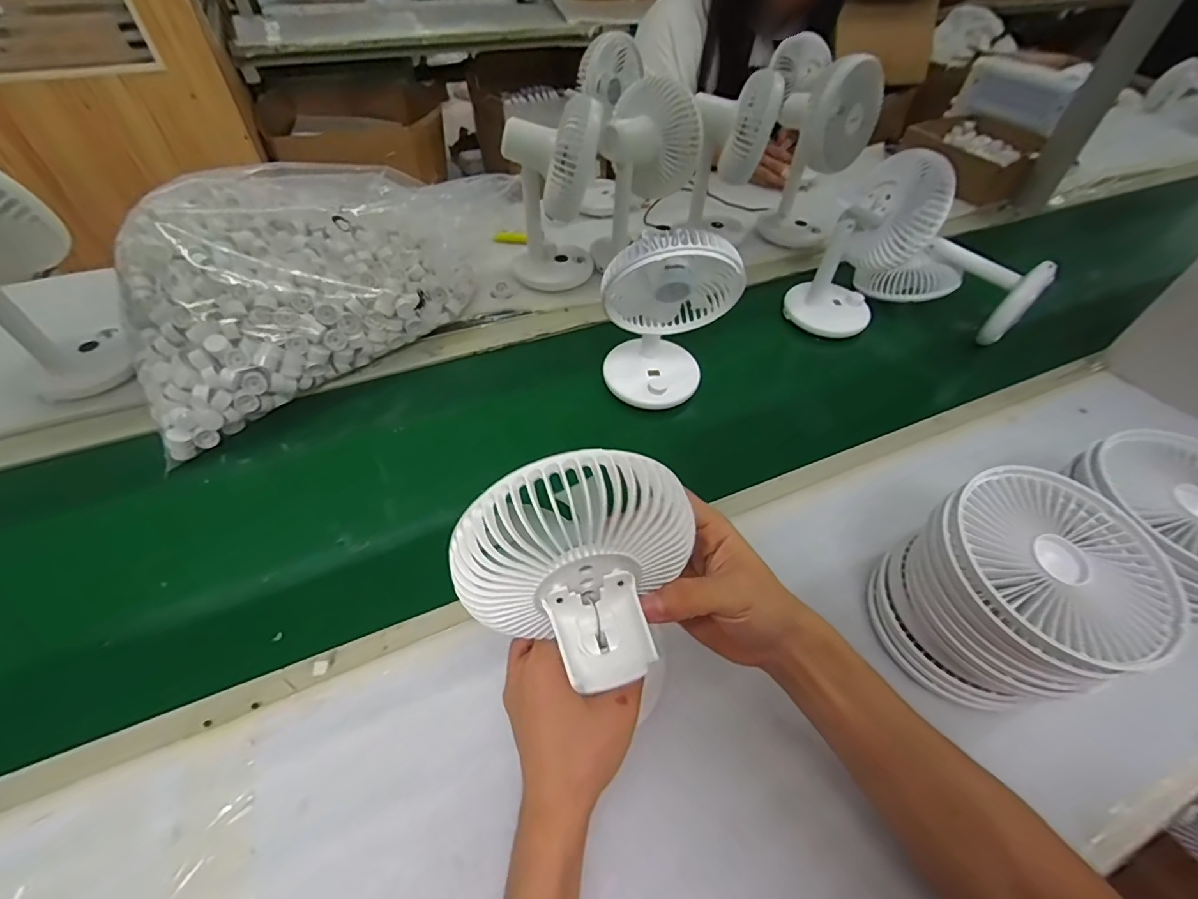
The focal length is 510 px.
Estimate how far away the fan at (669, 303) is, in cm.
51.9
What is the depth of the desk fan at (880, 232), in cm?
62.4
